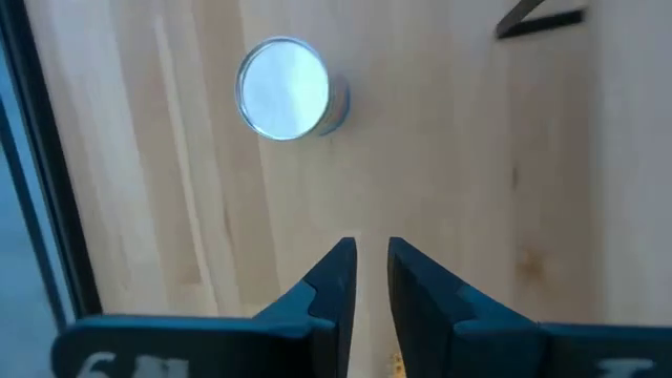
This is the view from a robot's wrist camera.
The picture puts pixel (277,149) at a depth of 34 cm.
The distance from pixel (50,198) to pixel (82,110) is 11 cm.
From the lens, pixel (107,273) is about 41 cm away.
